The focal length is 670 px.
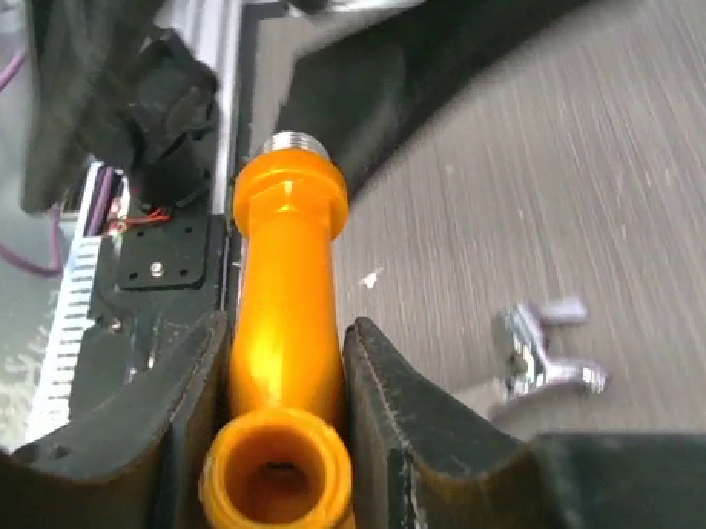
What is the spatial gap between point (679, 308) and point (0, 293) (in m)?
0.502

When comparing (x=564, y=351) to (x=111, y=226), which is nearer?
(x=564, y=351)

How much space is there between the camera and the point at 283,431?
0.328 feet

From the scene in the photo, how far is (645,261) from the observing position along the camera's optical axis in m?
0.483

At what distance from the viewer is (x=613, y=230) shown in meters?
0.499

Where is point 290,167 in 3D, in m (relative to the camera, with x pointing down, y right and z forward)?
(-0.022, -0.014, 0.150)

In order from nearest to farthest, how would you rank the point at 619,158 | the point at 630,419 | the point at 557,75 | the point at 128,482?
1. the point at 128,482
2. the point at 630,419
3. the point at 619,158
4. the point at 557,75

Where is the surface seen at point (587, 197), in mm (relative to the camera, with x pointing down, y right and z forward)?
(-52, 176, 518)

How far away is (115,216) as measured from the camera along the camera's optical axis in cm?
53.9

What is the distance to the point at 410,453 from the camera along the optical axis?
0.244 ft

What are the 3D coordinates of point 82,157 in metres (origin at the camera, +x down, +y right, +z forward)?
(-0.023, -0.058, 0.137)

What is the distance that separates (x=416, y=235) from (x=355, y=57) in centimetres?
33.3

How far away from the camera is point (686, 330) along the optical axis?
0.453 meters

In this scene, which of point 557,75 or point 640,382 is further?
point 557,75

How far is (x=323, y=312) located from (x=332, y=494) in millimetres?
39

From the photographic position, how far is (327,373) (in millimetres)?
117

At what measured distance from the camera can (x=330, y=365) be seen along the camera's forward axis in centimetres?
11.9

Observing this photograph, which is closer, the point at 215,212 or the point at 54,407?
the point at 54,407

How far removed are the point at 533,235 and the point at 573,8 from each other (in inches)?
14.05

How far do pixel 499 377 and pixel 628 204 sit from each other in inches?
6.84

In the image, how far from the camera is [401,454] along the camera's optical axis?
7.6 cm

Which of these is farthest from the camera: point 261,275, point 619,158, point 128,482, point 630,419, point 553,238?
point 619,158

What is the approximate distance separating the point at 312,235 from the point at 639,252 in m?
0.405
